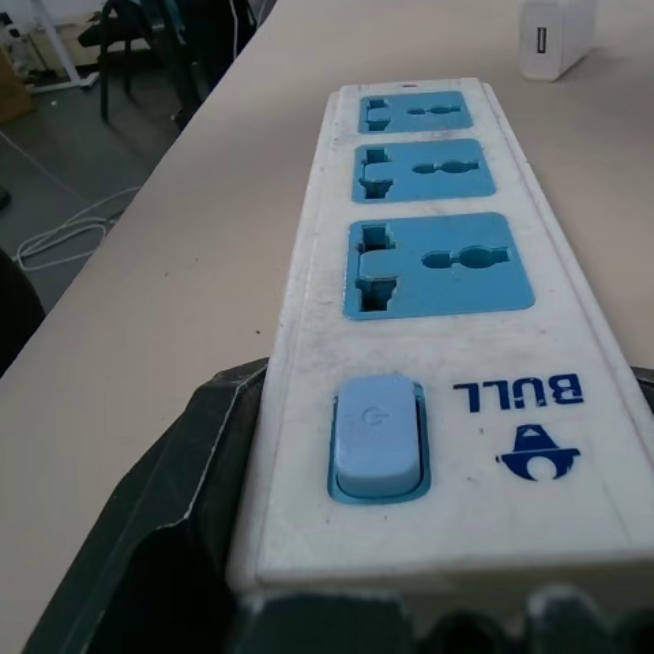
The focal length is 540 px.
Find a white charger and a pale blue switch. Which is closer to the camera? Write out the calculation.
White charger: at (557, 27), depth ≈ 25.1 cm
Pale blue switch: at (375, 453), depth ≈ 6.6 cm
Compare the depths: 6.6 < 25.1
Closer to the camera: pale blue switch
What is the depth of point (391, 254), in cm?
10.3
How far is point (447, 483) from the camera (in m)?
0.07
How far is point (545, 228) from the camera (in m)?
0.11
